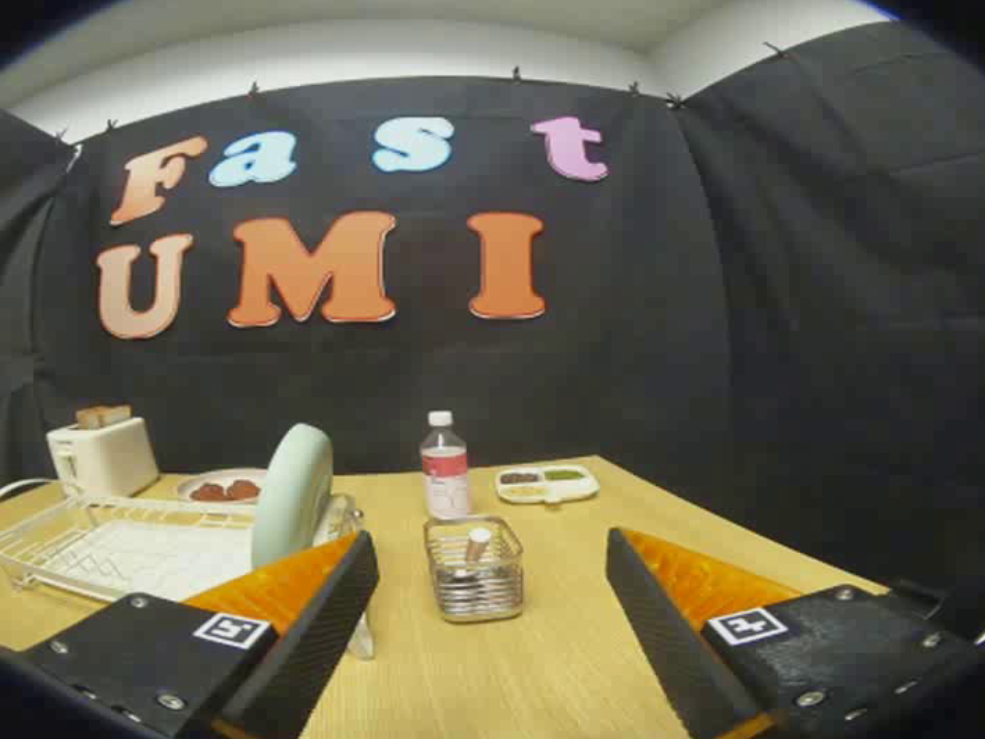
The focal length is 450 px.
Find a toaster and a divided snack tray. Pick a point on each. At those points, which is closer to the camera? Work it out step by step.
Toaster: pixel (103, 453), depth: about 52.4 cm
Divided snack tray: pixel (548, 484), depth: about 69.1 cm
Comparison: 52.4 < 69.1
Closer: toaster
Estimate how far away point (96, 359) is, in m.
0.751
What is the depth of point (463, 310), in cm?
85.6
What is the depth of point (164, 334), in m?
0.779
